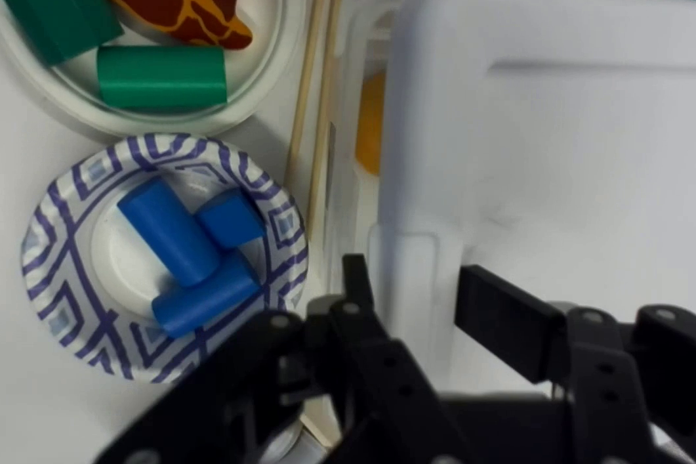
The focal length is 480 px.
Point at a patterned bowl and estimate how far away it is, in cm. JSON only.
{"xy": [94, 273], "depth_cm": 28.2}
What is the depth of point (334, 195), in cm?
30.4
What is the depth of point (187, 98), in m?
0.243
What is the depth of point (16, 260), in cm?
27.4
